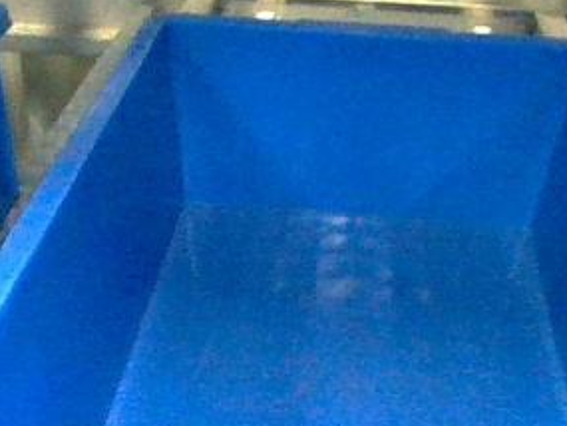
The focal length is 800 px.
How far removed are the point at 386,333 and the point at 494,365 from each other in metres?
0.08

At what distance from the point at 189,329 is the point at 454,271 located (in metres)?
0.23

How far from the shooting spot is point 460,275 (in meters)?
0.66

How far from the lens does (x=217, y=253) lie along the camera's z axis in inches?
26.77

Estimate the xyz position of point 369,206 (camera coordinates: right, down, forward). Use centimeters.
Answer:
(7.8, -0.5, 73.0)

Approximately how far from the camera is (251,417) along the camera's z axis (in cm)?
52.1

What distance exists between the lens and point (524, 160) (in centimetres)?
68.6

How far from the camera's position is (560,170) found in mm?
649

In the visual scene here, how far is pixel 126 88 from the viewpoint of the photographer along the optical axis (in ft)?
1.89

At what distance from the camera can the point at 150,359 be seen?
1.869ft

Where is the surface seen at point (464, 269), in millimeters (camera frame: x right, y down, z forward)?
(152, 48, 666)

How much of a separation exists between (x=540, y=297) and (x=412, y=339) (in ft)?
0.39

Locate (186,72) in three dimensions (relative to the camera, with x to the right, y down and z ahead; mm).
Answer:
(-82, -116, 691)

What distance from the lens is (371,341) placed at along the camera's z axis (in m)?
0.59

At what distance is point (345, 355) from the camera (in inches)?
22.67
